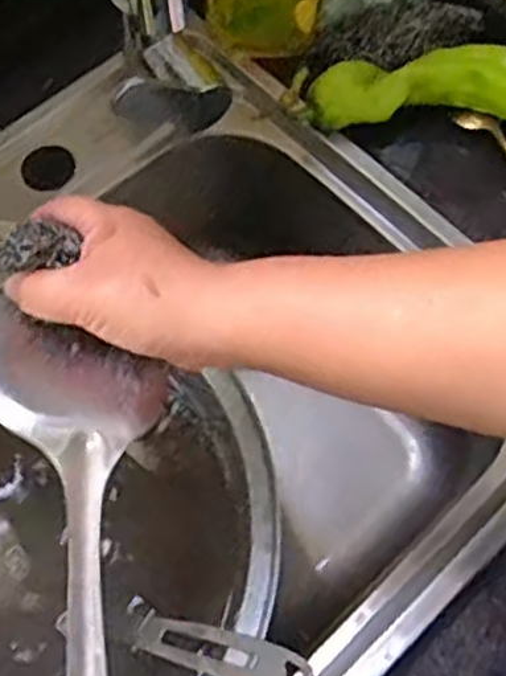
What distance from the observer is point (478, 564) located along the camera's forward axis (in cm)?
49.6

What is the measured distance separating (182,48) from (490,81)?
213 mm

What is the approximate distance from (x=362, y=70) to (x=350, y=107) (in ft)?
0.10

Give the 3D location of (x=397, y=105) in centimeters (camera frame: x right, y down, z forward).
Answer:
(10.2, -16.4, 60.2)

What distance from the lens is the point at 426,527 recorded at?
50.3 centimetres

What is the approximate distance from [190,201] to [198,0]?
174mm

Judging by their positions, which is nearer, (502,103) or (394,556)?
(394,556)

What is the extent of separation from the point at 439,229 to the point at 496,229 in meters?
0.08

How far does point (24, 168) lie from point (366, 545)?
1.133ft

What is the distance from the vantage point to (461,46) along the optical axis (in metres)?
0.60

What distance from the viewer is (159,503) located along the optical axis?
1.670 feet

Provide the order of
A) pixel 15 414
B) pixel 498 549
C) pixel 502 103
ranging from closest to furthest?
1. pixel 15 414
2. pixel 498 549
3. pixel 502 103

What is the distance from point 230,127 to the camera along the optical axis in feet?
2.10

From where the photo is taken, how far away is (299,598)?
505mm

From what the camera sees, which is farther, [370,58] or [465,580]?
[370,58]

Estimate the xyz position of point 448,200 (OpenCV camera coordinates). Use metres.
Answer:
(0.148, -0.104, 0.657)

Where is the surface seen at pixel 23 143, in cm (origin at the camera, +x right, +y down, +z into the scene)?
(-16.6, -14.0, 61.1)

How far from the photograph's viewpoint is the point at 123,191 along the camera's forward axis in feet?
2.08

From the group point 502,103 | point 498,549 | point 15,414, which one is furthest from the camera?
point 502,103

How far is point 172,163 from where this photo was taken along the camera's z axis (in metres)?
0.62

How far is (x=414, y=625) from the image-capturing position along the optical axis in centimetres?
49.5

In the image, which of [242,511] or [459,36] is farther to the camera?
[459,36]
